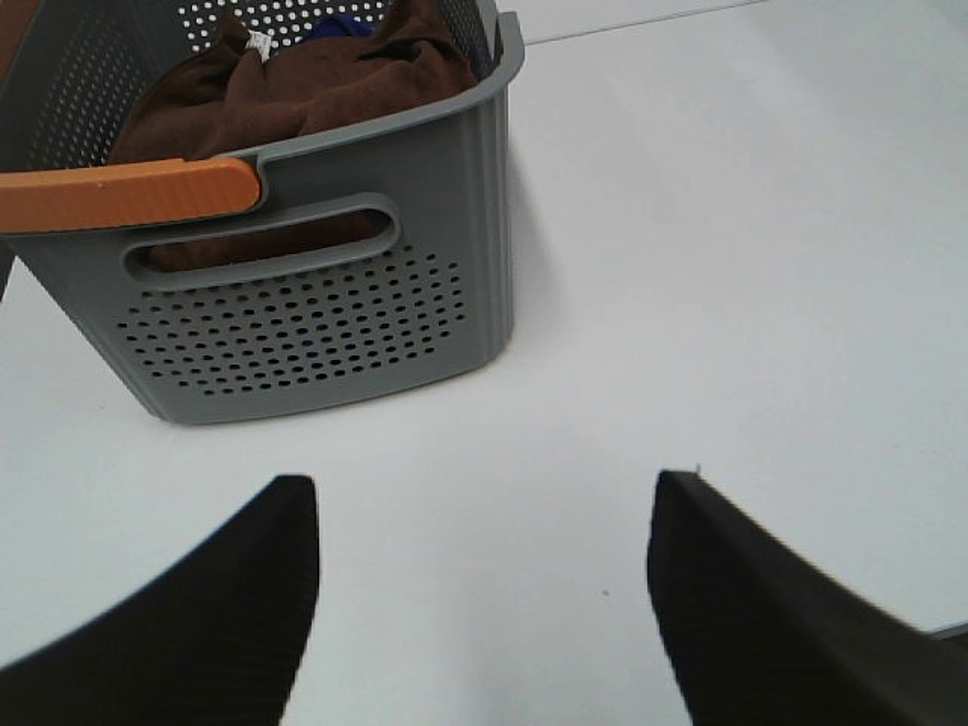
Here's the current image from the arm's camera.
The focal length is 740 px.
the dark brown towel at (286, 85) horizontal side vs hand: Left
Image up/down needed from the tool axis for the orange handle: Up
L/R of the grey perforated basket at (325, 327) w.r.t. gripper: Left
